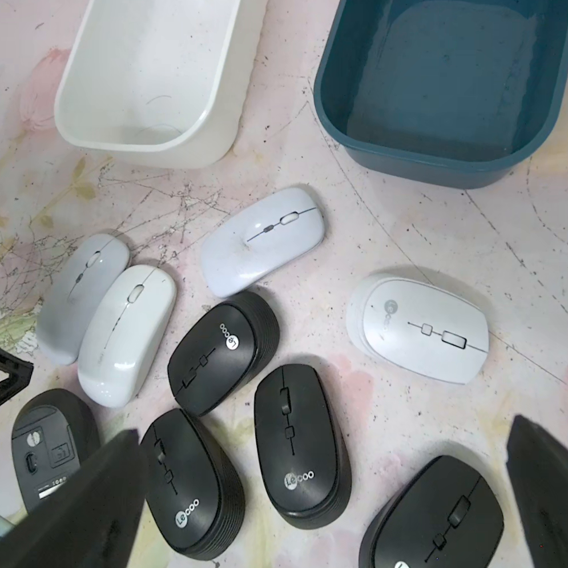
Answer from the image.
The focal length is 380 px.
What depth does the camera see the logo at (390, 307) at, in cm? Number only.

26.5

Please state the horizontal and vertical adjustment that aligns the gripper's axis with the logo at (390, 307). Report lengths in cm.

right by 4.5, down by 7.6

